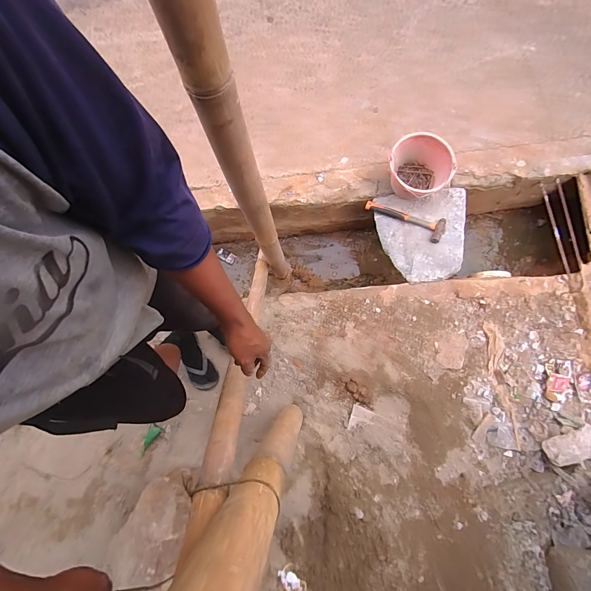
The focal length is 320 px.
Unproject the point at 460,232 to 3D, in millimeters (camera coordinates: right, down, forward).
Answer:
(680, -259, 1313)

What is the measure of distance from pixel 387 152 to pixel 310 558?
5.064 ft

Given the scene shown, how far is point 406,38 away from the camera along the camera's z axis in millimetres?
1574

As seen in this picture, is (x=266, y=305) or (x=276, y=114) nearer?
(x=266, y=305)

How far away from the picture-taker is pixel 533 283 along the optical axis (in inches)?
51.85

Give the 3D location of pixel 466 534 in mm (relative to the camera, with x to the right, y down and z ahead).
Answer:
(567, 795, 1058)

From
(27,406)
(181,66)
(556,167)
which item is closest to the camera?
(27,406)

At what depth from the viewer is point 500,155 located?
4.614 ft

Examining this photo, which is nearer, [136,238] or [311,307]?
[136,238]

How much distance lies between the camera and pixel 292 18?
169.7 cm

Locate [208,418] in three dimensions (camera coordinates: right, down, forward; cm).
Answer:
(-30.3, 42.6, 110.4)

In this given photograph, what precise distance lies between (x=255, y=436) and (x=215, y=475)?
61.4cm

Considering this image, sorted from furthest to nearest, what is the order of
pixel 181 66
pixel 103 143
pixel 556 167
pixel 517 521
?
pixel 556 167
pixel 517 521
pixel 181 66
pixel 103 143

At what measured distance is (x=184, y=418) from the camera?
3.626 ft

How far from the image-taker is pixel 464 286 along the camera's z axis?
51.32 inches

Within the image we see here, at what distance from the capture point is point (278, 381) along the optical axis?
1192mm

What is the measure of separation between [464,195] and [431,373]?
76.3 cm

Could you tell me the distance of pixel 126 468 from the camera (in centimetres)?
105.3

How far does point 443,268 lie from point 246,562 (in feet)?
4.06

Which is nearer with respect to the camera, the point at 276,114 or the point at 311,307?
the point at 311,307

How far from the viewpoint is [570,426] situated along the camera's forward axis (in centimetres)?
123.0

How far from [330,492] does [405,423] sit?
37.0 centimetres

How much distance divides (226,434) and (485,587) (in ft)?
3.56
